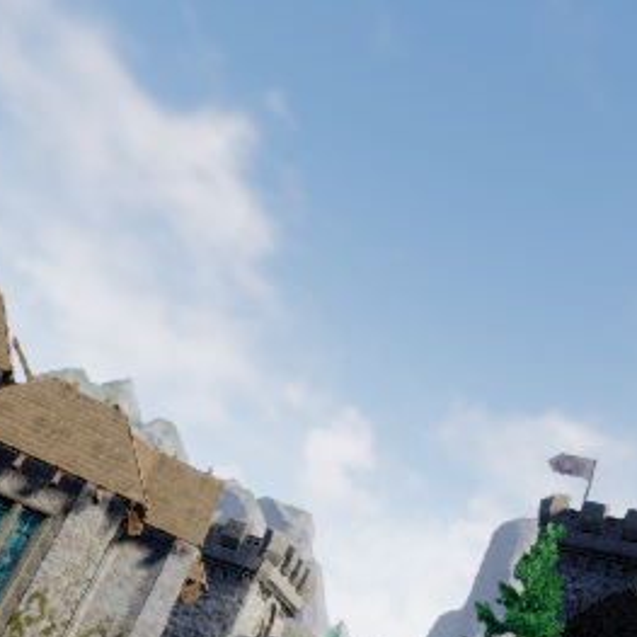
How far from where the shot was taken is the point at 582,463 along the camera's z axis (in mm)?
46616

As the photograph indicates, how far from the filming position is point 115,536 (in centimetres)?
2884

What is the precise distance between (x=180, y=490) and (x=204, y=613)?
20.9 m

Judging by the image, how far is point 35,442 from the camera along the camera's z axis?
26.7m

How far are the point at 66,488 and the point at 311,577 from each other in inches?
1318

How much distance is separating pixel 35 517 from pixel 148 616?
5.68m

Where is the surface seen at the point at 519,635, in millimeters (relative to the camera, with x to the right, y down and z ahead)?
(6097, 9756, 21734)

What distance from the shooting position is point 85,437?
27.8 metres

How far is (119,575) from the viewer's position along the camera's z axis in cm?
2861

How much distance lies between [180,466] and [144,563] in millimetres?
4554

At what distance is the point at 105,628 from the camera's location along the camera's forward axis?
2773 centimetres

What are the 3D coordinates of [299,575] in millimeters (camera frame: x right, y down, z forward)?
(-1347, 18514, 53213)

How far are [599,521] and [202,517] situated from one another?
23.8 m

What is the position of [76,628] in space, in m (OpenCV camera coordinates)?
(-8.50, 11.20, 27.32)

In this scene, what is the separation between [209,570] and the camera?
49877 millimetres

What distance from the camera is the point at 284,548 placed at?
4951cm

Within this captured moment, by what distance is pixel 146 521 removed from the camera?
29.1 m
